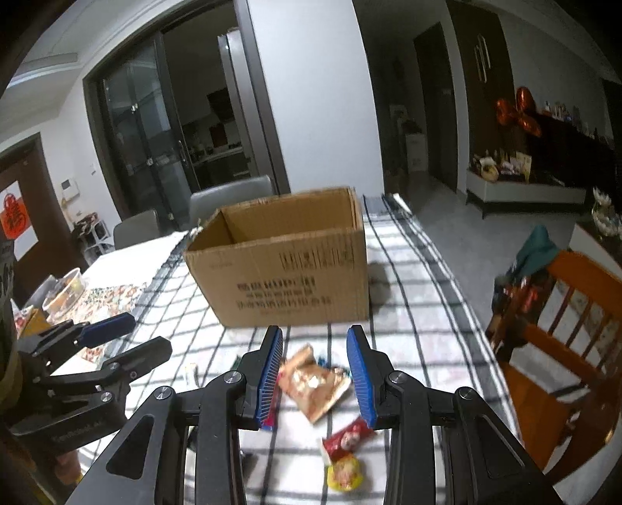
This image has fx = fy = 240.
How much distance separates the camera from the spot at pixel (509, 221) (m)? Roughly 1.728 m from the viewpoint.
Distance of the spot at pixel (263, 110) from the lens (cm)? Estimated at 116.3 cm.
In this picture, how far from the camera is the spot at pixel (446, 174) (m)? Roughly 2.511 m from the viewpoint.
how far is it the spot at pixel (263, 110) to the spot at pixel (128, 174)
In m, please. It comes to 1.328 m.
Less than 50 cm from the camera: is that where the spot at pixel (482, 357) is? Yes
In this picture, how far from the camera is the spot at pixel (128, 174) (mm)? That's 1468 mm.
